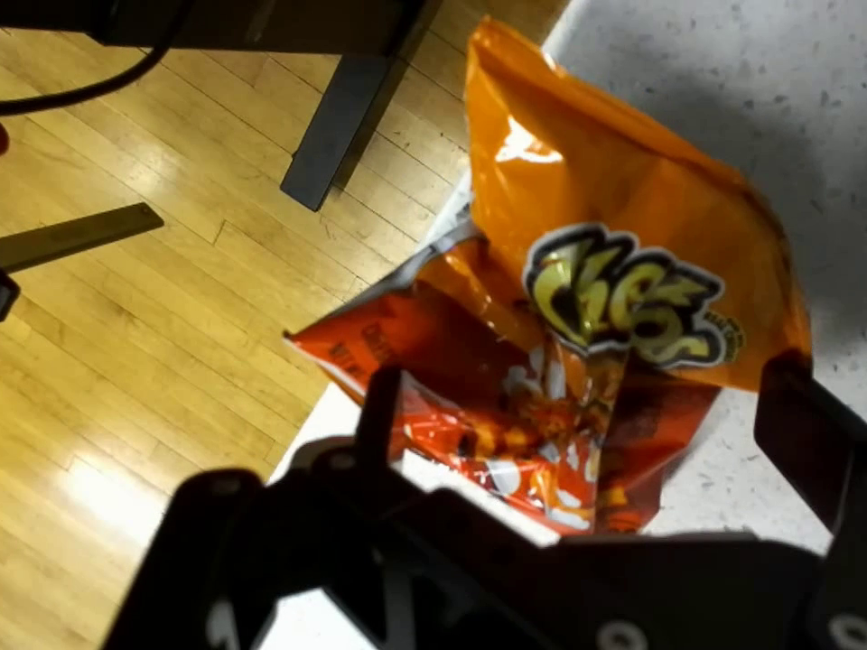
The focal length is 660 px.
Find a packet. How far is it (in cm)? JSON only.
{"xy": [601, 303], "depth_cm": 14.0}
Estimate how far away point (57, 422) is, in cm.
147.1
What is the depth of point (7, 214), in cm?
130.1
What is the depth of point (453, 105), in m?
1.038
